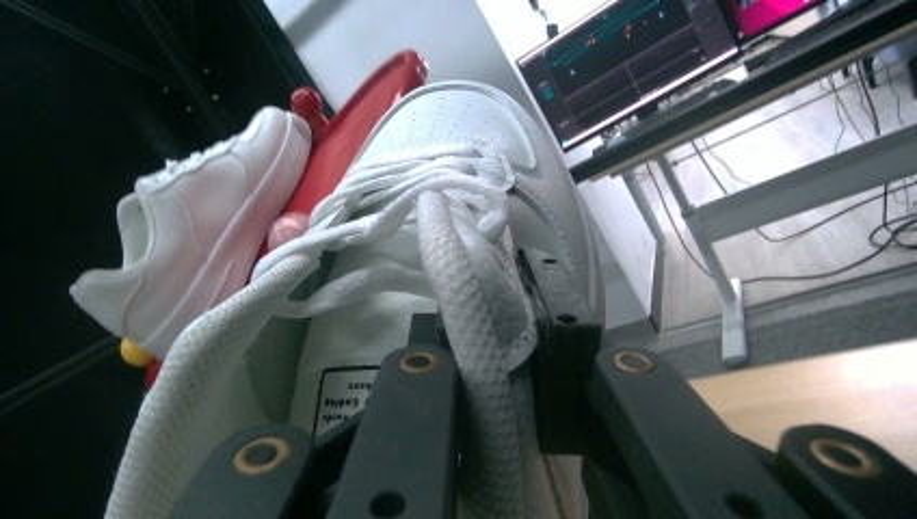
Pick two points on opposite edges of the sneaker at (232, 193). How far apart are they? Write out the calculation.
Physical size ~ 25.8 cm
Opposite edges: (95, 319), (307, 125)
Size in pixels = sqrt((307 - 95)**2 + (319 - 125)**2) = 287 px
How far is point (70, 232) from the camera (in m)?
1.164
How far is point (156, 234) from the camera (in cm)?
35.7
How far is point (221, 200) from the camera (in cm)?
39.6
